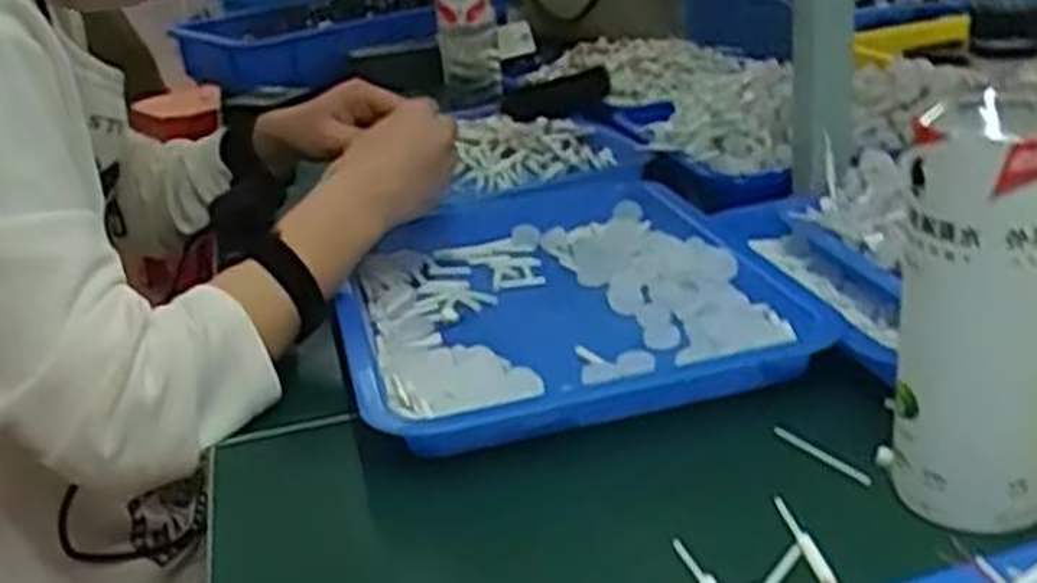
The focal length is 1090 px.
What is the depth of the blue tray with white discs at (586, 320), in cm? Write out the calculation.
Edge pixels: (356, 409), (825, 310)
True size ≈ 30.9 cm
Size in the image = sqrt((825 - 356)^2 + (409 - 310)^2) = 479 px
Distance from the camera = focal length * true size / size in the image = 1090 * 30.9 / 479 = 70.3 cm
